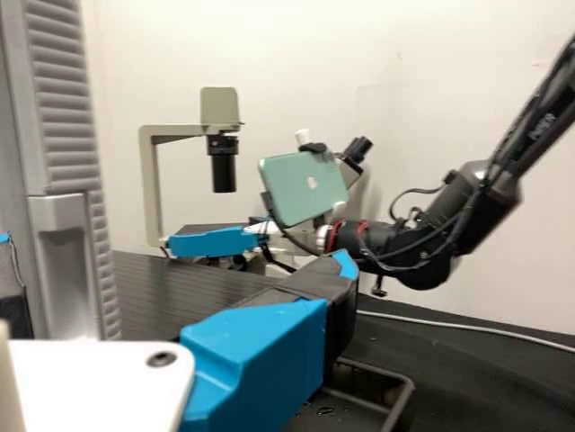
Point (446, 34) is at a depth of 734 millimetres.
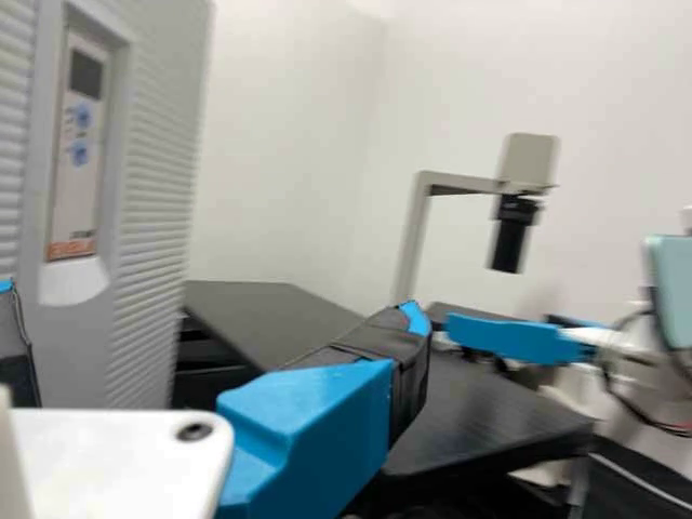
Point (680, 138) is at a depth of 710 millimetres.
